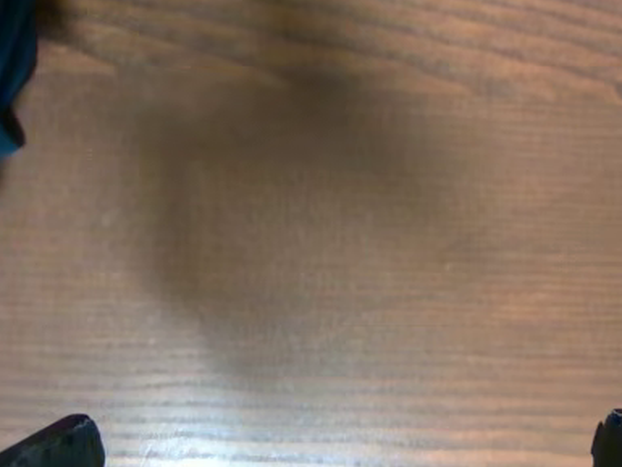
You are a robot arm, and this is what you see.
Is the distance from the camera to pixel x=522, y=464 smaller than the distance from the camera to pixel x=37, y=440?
No
